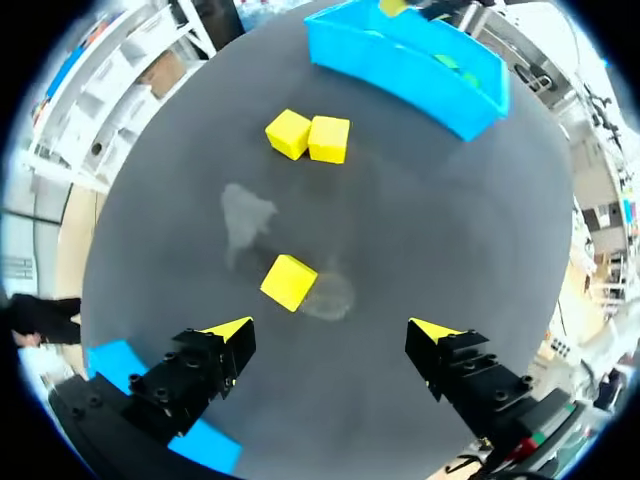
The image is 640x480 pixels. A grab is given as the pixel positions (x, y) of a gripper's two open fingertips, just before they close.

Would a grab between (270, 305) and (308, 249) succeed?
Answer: Yes

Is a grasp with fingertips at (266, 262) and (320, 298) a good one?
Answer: Yes

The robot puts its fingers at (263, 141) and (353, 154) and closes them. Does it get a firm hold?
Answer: Yes

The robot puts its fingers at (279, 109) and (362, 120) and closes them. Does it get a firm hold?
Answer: No

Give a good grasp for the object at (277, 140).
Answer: [[266, 136], [353, 153]]

